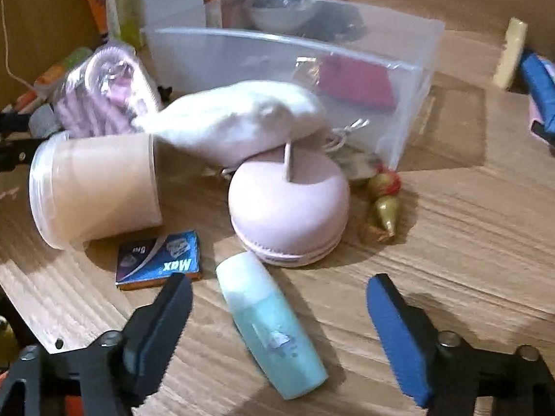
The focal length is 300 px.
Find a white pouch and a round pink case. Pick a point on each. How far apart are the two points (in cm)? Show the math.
White pouch: at (224, 127), depth ≈ 12.9 cm
Round pink case: at (292, 223), depth ≈ 13.2 cm
Difference in the image plane ≈ 5.2 cm
Depth difference = 13.2 - 12.9 = 0.3 cm
Straight-line distance = √(difference in the image plane² + depth difference²) = √(5.2² + 0.3²) = 5.2 cm
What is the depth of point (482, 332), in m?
0.12
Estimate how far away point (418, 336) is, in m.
0.07
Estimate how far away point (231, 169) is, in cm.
16.6
